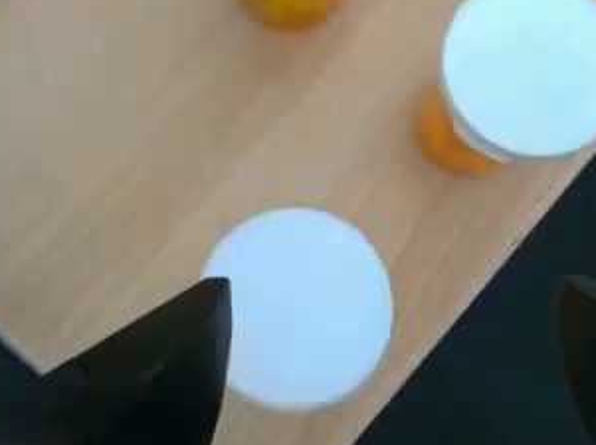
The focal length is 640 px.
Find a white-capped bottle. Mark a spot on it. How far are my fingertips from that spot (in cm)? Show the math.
Where the fingertips would meet: pixel (391, 298), depth ≈ 10.9 cm
White-capped bottle: pixel (298, 307), depth ≈ 14.3 cm
Ahead = object depth - fingertip depth = 14.3 - 10.9 = 3.4 cm
Right of the fingertips ≈ -1.8 cm
Down from the fingertips ≈ 0.8 cm
Total distance = sqrt(ahead^2 + right^2 + down^2) = sqrt(3.4^2 + (-1.8)^2 + 0.8^2) = 3.9 cm
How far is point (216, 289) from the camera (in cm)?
10.0
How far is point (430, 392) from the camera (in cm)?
34.8
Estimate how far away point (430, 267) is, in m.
0.21
